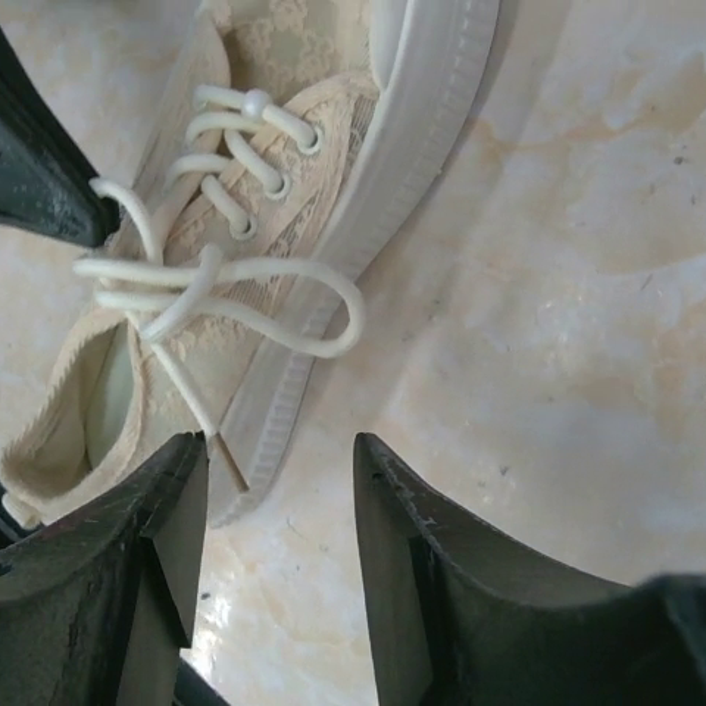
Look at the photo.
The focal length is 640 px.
Relative to my fingers, the sole located at 428,99 is on my right.
The arm's lateral step to align the jaws with the light cream canvas sneaker located at 321,94 is 0.012 m right.
The light cream canvas sneaker located at 321,94 is at a depth of 0.182 m.
